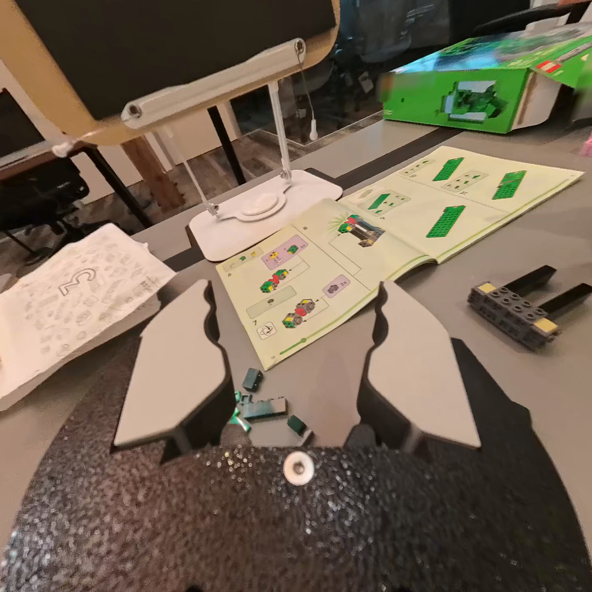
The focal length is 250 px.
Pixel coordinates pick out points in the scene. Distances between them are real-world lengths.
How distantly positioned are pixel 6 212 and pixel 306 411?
197.4 centimetres

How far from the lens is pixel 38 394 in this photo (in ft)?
0.83

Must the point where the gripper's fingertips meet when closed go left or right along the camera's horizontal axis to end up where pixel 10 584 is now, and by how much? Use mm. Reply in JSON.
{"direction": "left", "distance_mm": 45}

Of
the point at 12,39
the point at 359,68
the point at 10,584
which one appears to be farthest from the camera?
the point at 359,68

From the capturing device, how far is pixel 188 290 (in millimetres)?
112

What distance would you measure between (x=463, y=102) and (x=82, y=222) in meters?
3.44

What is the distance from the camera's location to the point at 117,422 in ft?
0.20

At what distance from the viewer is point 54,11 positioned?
0.699 feet

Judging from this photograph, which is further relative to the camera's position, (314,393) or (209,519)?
(314,393)

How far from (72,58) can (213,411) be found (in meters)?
0.35

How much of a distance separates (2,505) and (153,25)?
0.43m

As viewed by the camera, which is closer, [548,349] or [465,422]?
[465,422]

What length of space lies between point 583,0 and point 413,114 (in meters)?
0.48

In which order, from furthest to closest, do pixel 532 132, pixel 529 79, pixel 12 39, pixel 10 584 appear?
pixel 532 132 > pixel 529 79 > pixel 12 39 > pixel 10 584

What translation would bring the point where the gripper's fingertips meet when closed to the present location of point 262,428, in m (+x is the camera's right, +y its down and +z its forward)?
(-0.025, 0.105, 0.035)

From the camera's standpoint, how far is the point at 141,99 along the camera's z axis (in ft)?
0.79

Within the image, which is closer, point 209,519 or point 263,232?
point 209,519

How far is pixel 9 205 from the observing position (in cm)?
120.0

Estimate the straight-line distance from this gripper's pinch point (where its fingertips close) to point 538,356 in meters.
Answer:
0.17

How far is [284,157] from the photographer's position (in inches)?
15.70

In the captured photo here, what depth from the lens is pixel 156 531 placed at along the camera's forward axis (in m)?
0.04

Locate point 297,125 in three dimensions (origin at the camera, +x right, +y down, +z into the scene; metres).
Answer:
(0.020, -2.038, 2.971)

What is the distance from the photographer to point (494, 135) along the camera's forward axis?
37.5cm

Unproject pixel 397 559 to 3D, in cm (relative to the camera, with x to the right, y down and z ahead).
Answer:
(1.6, 4.2, 3.9)

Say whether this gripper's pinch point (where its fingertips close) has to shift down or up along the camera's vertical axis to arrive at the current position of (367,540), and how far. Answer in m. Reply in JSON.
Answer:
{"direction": "down", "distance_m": 0.049}

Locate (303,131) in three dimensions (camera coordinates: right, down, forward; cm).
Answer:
(7.7, -175.9, 265.5)

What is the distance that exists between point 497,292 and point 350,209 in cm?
20.4
